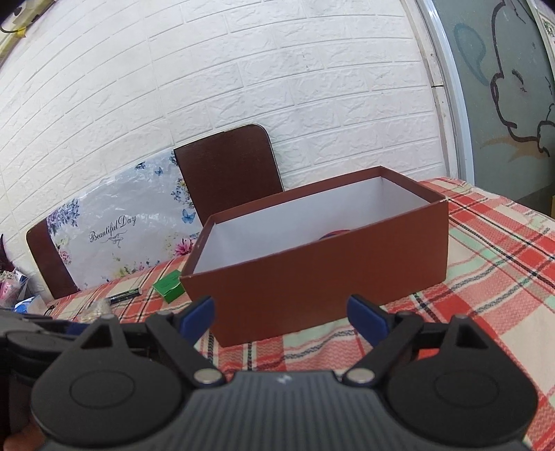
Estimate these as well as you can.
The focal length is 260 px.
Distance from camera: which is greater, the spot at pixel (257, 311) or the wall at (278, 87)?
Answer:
That's the wall at (278, 87).
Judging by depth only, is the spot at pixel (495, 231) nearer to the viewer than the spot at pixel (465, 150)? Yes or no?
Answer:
Yes.
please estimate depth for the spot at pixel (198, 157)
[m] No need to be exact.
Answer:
The depth is 0.50 meters.
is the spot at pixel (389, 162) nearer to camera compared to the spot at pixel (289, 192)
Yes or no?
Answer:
No.
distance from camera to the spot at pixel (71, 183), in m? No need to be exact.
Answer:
0.48 meters, roughly.
